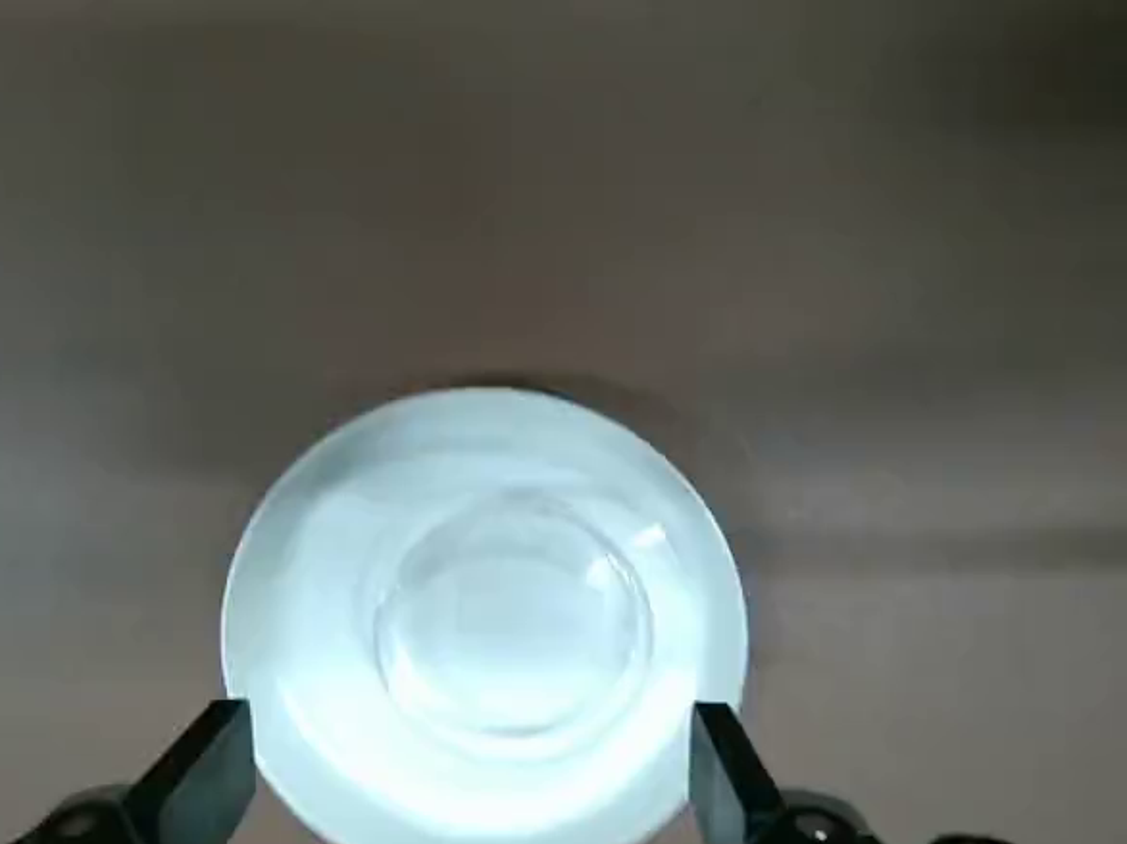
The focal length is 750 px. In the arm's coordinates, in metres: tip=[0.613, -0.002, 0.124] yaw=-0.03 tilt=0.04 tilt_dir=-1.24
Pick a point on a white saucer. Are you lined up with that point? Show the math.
White saucer: at (483, 614)
Going straight down, the gripper lands at: (494, 556)
Offset right in the image ≈ -0.004 m
Offset up in the image ≈ -0.022 m
Image right, in the arm's axes = (cos(yaw), sin(yaw)) = (cos(-0.03), sin(-0.03)) = (1.000, -0.030)
Image up, in the arm's axes = (-sin(yaw), cos(yaw)) = (0.030, 1.000)
Move = offset right × image right + offset up × image up = -0.004 × (1.000, -0.030) + (-0.022) × (0.030, 1.000) = (-0.005, -0.022) m
New position = tip + move = (0.613, -0.002) + (-0.005, -0.022) = (0.608, -0.024) m
Distance to move = √((-0.005)² + (-0.022)²) = 0.023 m
Lined up (within 0.02 m)? 0.023 ≥ 0.02, so no
